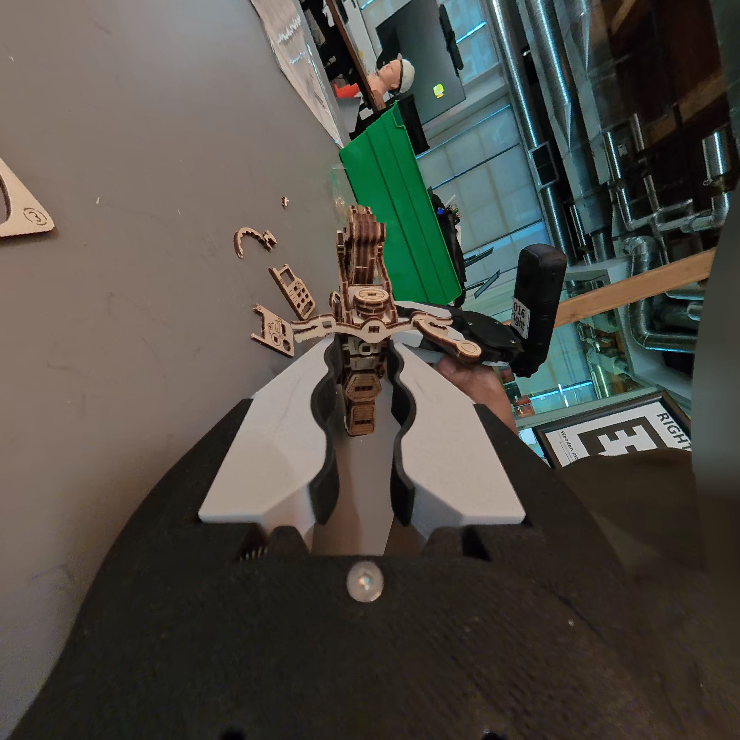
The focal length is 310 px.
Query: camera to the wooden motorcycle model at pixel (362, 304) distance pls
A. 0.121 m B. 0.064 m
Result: A. 0.121 m
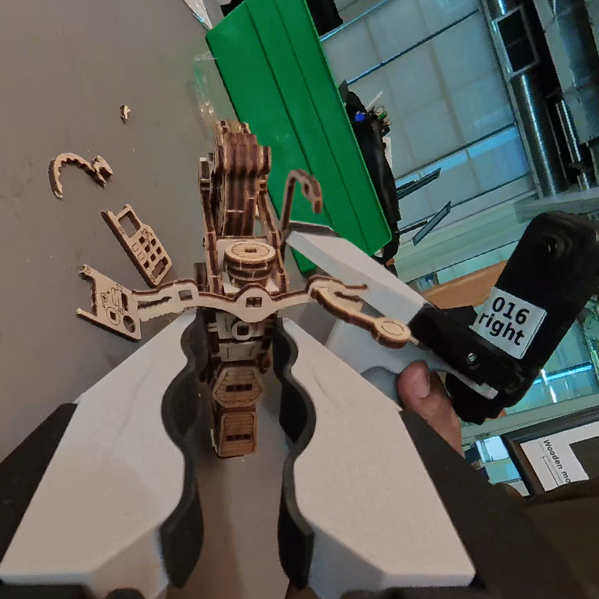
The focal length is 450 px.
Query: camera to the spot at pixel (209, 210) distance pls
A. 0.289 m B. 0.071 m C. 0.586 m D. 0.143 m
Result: D. 0.143 m
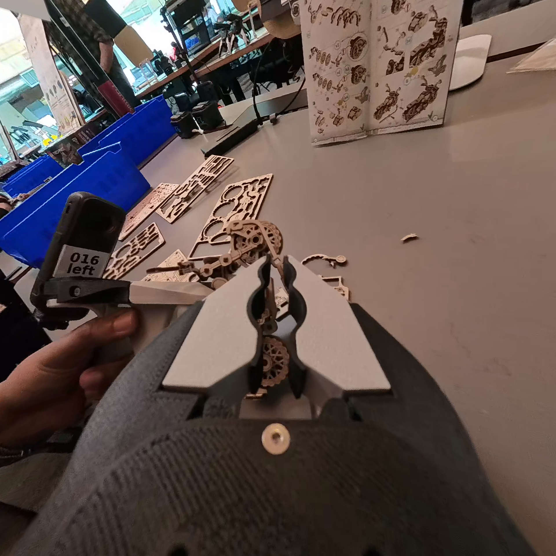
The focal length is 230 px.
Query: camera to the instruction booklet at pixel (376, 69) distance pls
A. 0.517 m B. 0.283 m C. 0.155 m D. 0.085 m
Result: B. 0.283 m
